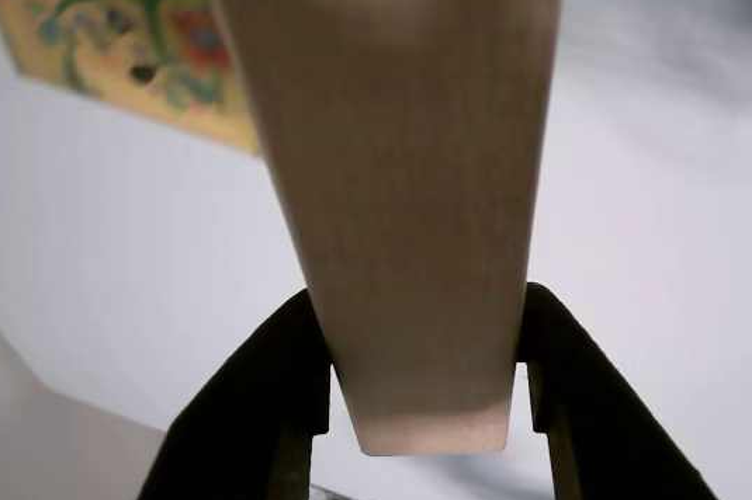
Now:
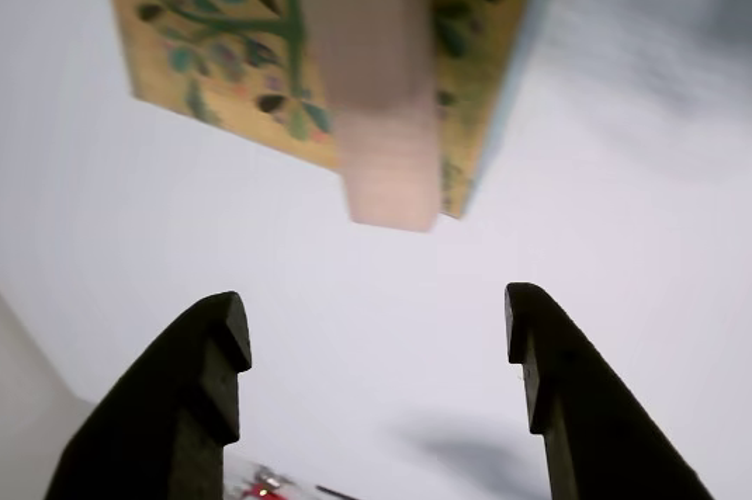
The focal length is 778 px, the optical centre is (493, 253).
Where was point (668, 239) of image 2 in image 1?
[593, 209]
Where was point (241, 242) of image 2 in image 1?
[187, 219]
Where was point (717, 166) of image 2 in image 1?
[639, 132]
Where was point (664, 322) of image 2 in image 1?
[596, 297]
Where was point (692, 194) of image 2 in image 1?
[614, 162]
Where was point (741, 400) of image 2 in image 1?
[683, 381]
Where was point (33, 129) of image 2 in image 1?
out of view
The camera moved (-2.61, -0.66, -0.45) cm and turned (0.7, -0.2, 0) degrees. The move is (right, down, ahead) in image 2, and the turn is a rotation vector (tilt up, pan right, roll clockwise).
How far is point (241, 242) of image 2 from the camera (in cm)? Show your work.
Same point in image 1: (187, 219)
Lens distortion: too large to triangulate
Depth ~ 35.0 cm
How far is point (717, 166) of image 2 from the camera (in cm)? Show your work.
Same point in image 1: (639, 132)
Lens distortion: too large to triangulate
Depth ~ 23.7 cm
